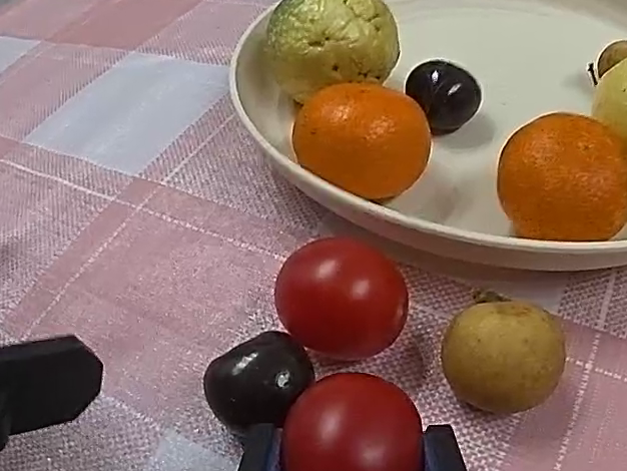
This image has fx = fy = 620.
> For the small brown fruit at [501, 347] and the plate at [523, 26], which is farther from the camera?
plate
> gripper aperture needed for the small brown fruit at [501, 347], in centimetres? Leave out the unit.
2.7
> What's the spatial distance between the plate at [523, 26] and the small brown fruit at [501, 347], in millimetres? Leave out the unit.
184
